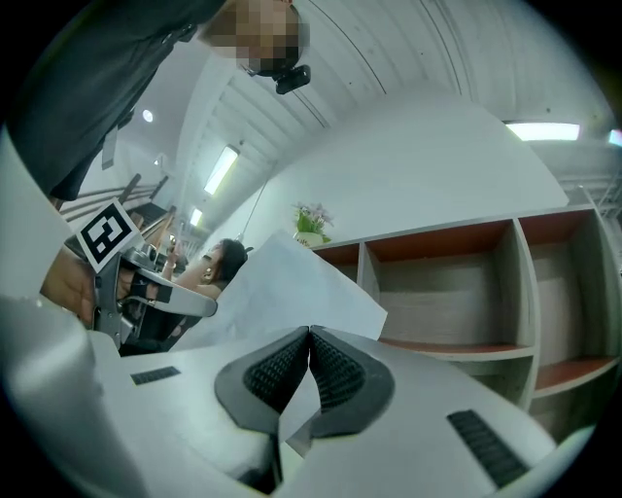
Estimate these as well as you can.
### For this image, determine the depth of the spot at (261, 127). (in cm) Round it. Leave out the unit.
146

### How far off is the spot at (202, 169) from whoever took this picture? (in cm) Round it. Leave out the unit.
209

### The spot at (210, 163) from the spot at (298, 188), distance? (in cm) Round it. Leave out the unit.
218

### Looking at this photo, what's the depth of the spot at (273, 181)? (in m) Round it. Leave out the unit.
1.53

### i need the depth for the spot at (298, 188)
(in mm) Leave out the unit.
985

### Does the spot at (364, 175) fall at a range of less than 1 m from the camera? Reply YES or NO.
YES

